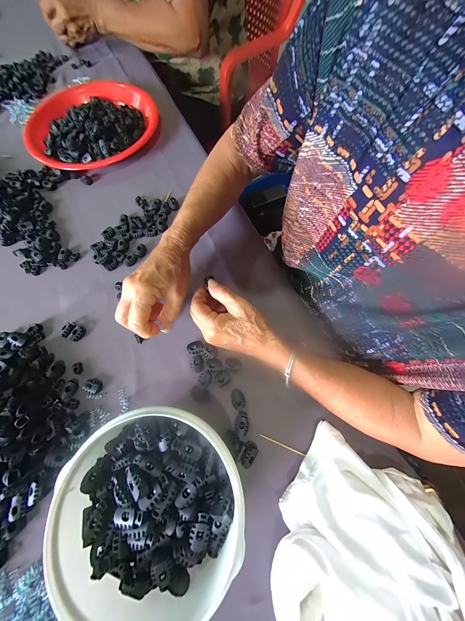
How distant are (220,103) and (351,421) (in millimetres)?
820

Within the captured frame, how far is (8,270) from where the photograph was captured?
33.2 cm

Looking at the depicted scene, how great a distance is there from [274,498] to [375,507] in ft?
0.331

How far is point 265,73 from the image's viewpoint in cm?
72.9

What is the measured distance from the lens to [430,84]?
0.134 m

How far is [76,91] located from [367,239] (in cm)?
67.5

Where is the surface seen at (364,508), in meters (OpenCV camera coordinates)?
(0.126, 0.189, 0.195)

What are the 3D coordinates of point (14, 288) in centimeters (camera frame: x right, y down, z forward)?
(-34.2, -3.5, 32.2)

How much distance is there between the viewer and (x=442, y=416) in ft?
0.615

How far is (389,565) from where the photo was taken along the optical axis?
0.171 m

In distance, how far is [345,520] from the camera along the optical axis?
0.195 meters

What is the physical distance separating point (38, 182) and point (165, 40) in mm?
457

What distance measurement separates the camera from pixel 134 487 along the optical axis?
0.576 ft

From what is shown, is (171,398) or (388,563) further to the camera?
(171,398)

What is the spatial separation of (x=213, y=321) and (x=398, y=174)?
20.1cm

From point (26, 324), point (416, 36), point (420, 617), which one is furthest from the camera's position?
point (26, 324)

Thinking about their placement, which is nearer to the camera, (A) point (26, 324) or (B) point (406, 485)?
(B) point (406, 485)

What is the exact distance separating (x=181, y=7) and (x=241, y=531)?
2.873ft

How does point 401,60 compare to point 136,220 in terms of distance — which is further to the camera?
point 136,220

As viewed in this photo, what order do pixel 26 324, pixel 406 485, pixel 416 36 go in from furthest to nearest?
pixel 26 324 > pixel 406 485 > pixel 416 36

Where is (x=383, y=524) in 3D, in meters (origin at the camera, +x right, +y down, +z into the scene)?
(0.137, 0.194, 0.185)

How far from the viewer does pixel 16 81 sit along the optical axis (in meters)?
0.460

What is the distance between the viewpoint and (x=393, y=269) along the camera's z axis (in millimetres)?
181
